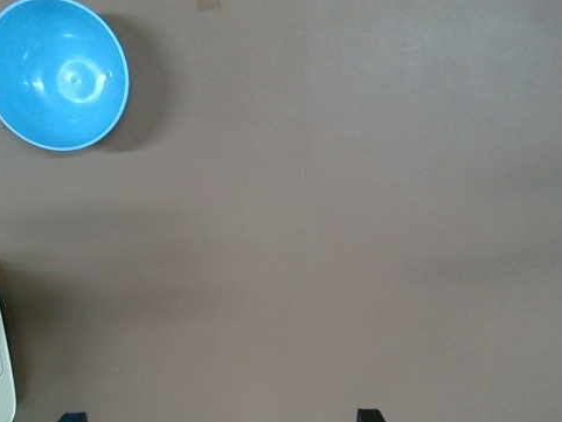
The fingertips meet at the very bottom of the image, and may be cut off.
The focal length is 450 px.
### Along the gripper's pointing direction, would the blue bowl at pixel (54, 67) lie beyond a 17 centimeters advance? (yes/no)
yes

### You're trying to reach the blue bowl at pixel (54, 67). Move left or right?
left

